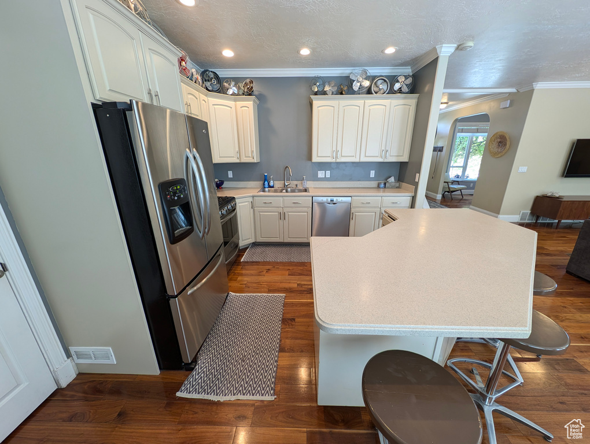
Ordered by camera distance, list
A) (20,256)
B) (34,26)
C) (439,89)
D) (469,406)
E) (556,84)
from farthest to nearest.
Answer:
(556,84)
(439,89)
(20,256)
(34,26)
(469,406)

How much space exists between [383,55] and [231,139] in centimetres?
228

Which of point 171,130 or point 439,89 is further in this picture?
point 439,89

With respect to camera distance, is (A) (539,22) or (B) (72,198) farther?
(A) (539,22)

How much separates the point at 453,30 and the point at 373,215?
2.15m

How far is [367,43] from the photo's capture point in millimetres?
2455

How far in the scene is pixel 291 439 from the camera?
1207mm

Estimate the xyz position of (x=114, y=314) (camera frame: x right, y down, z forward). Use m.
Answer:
(-1.15, 0.59, 1.41)

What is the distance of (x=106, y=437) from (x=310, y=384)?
3.87ft

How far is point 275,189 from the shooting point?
3.77 metres

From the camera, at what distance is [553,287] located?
1.43 metres

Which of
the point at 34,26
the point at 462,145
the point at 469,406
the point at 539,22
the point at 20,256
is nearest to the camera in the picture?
the point at 469,406

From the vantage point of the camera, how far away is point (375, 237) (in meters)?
1.48

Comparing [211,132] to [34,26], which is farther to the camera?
[211,132]

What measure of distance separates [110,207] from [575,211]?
6.81 meters

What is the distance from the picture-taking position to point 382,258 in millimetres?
1193

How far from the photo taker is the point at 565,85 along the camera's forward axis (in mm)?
3928

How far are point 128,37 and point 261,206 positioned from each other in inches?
89.3

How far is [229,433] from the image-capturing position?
124cm

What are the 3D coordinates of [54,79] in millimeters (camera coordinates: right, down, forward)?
(-1107, -657, 1019)

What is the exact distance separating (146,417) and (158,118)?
1.75m

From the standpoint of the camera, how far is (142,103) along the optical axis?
1.12m

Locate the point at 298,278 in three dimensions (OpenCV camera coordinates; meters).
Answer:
(0.04, 0.70, 2.75)
